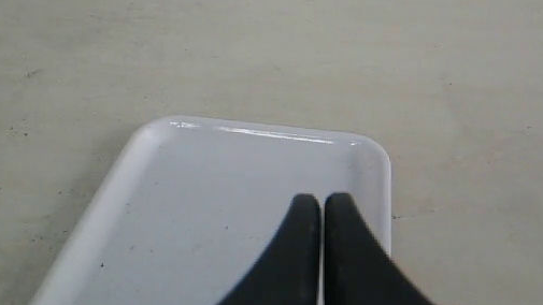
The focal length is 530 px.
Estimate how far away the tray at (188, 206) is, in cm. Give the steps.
Actual span ≈ 23.4 cm
Edge pixels: (39, 287), (372, 141)
Span in the image = √((372 - 39)² + (287 - 141)²) = 364 px
Depth = focal length · actual span / span in the image = 530 · 23.4 / 364 = 34.1 cm
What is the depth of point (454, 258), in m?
0.337
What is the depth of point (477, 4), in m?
0.627
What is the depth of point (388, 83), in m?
0.489
